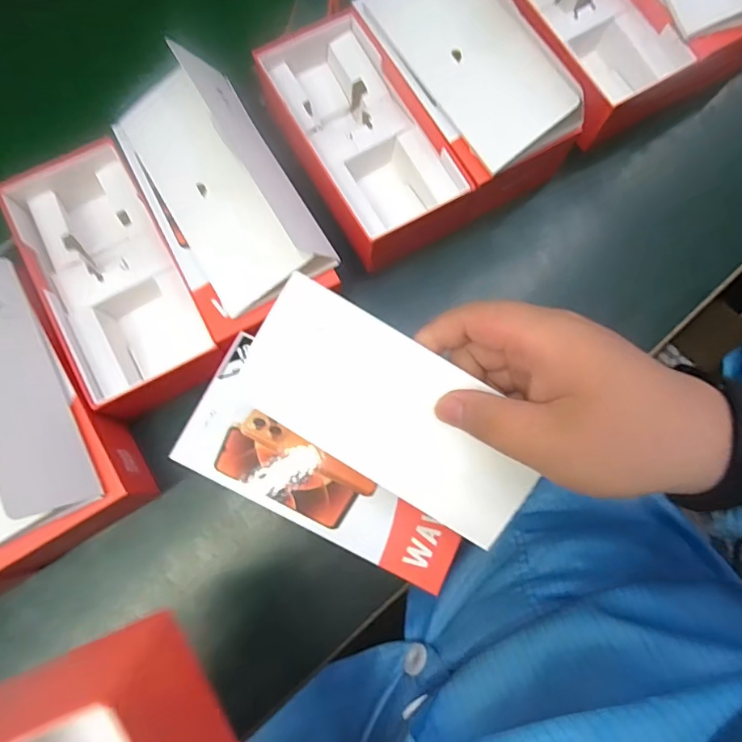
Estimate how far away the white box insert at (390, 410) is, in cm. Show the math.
Edges: (258, 331), (529, 496)
Actual size ≈ 17.1 cm
Size in the image = √((529 - 258)² + (496 - 331)²) = 317 px
Focal length ≈ 500 px
Depth = focal length · actual size / size in the image = 500 · 17.1 / 317 = 27.0 cm
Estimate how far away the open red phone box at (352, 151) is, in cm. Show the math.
Edges: (296, 32), (428, 244)
Actual size ≈ 19.4 cm
Size in the image = √((428 - 296)² + (244 - 32)²) = 250 px
Depth = focal length · actual size / size in the image = 500 · 19.4 / 250 = 38.8 cm
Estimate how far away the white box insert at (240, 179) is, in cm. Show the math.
Edges: (167, 39), (314, 276)
Actual size ≈ 18.4 cm
Size in the image = √((314 - 167)² + (276 - 39)²) = 279 px
Depth = focal length · actual size / size in the image = 500 · 18.4 / 279 = 33.0 cm
